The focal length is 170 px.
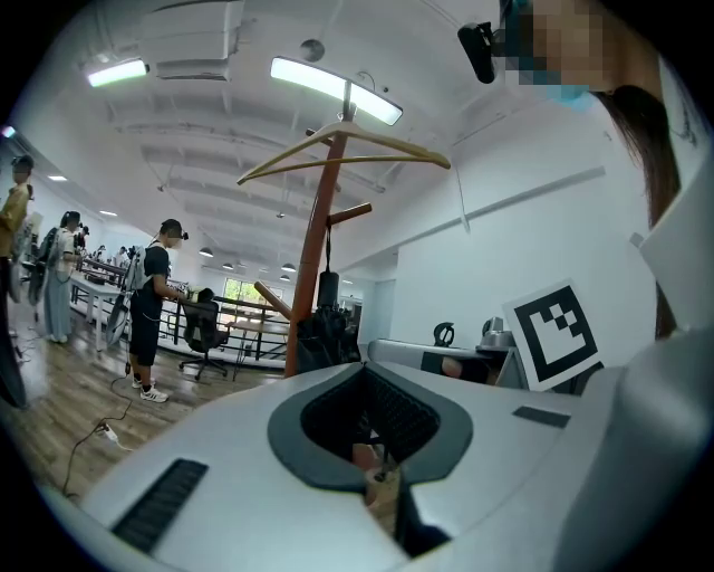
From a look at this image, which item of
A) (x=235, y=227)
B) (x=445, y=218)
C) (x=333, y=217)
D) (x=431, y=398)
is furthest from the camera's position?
(x=235, y=227)

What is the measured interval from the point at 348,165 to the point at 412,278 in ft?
6.911

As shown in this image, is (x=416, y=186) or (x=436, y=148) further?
(x=416, y=186)

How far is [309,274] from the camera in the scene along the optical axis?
26.3 cm

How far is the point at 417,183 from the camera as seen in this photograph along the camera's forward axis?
7.034 feet

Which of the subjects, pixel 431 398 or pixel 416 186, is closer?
pixel 431 398

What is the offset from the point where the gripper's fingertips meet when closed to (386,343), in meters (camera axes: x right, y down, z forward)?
(0.019, 0.004, 0.045)

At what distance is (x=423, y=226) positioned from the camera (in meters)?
1.923

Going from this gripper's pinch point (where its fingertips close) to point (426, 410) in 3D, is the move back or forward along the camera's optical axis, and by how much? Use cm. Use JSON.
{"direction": "back", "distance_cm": 5.2}

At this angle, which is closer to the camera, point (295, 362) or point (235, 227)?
point (295, 362)

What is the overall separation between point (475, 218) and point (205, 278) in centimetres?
645.9

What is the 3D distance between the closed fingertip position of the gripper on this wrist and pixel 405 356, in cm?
4.5

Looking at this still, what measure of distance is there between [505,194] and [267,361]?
373.7 cm

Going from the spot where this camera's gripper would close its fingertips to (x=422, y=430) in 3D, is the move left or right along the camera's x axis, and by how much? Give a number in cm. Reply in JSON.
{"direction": "right", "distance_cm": 2.0}

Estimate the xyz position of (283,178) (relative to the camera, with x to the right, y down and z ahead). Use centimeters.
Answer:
(-142.7, -201.9, 275.4)

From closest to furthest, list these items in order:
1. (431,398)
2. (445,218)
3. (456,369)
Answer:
(431,398)
(456,369)
(445,218)

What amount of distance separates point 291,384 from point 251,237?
218.20 inches

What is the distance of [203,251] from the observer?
4072mm

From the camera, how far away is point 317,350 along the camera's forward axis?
0.201 m

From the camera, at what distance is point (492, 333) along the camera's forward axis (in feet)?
0.359

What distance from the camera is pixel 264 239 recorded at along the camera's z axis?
4576 millimetres

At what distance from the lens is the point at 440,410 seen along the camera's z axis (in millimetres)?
55

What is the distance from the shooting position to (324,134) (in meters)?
0.307

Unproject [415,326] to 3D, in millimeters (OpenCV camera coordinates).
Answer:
(637, 482, 1804)

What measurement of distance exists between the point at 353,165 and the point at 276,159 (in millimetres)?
2730

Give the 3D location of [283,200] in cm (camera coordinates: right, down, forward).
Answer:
(-171.0, -190.8, 344.0)

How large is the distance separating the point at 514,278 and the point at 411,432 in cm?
148.7
